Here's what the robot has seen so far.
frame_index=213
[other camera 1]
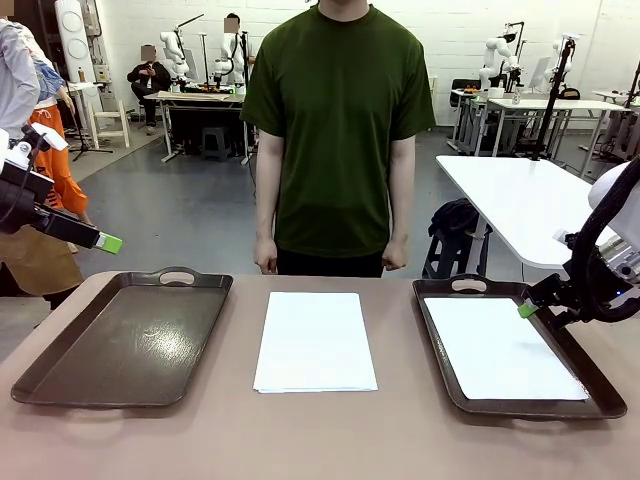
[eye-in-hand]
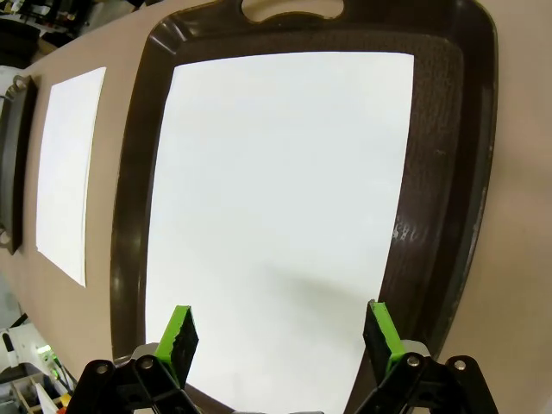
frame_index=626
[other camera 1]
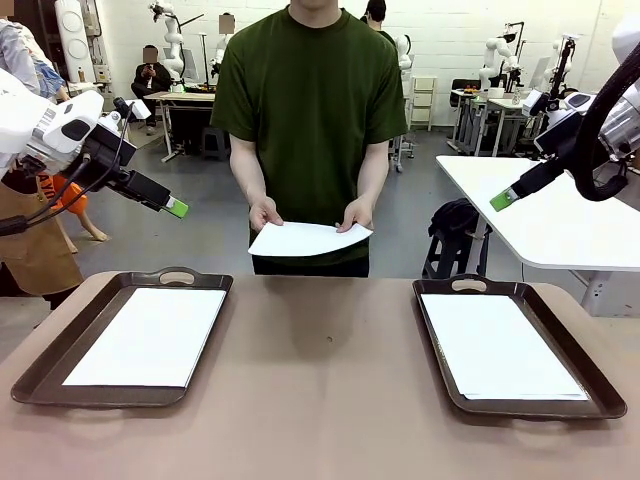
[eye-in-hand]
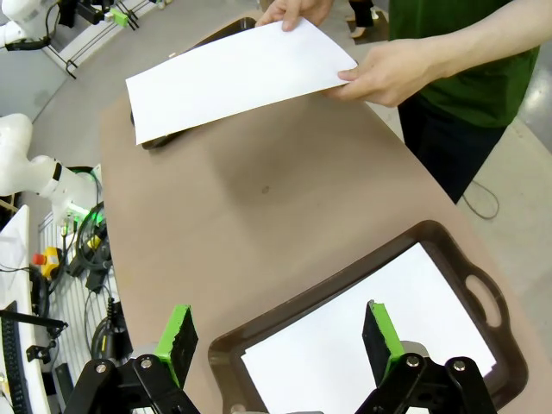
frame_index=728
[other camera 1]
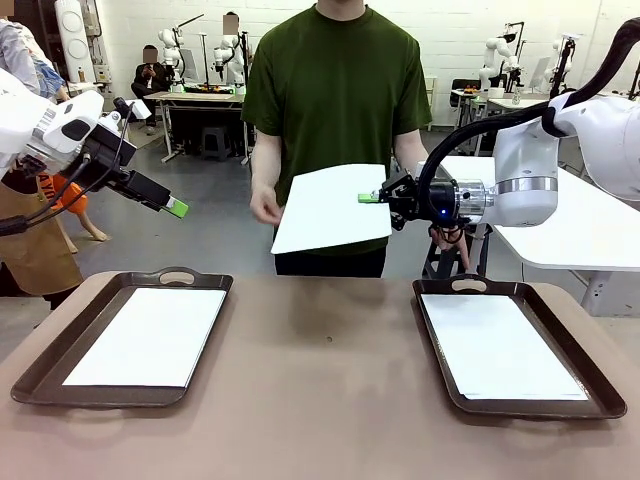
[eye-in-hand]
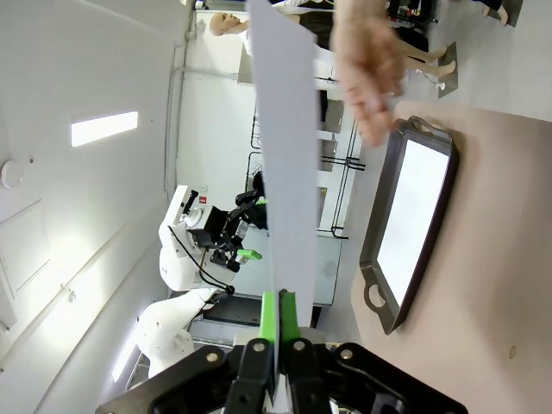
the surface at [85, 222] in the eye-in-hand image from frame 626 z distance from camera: 838 mm
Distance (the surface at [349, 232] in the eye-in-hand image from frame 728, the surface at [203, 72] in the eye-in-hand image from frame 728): 3178 mm
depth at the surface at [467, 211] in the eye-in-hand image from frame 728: 392 mm
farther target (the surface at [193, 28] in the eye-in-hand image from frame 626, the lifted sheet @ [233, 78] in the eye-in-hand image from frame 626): the surface at [193, 28] in the eye-in-hand image from frame 626
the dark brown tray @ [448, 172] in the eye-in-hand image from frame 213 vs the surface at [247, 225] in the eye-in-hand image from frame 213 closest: the dark brown tray @ [448, 172] in the eye-in-hand image from frame 213
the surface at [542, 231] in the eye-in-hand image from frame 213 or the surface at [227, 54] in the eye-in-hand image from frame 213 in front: the surface at [542, 231] in the eye-in-hand image from frame 213
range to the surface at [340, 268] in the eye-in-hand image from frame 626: 442 mm
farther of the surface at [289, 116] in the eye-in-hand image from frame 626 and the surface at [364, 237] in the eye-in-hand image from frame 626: the surface at [289, 116] in the eye-in-hand image from frame 626
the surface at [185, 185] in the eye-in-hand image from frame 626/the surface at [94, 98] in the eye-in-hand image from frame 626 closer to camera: the surface at [185, 185] in the eye-in-hand image from frame 626
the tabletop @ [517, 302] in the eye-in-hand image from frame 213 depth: 142 mm
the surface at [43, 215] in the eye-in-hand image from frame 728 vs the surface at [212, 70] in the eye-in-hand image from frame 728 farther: the surface at [212, 70] in the eye-in-hand image from frame 728
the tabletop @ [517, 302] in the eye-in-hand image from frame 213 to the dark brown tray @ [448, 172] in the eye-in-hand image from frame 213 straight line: 91 mm
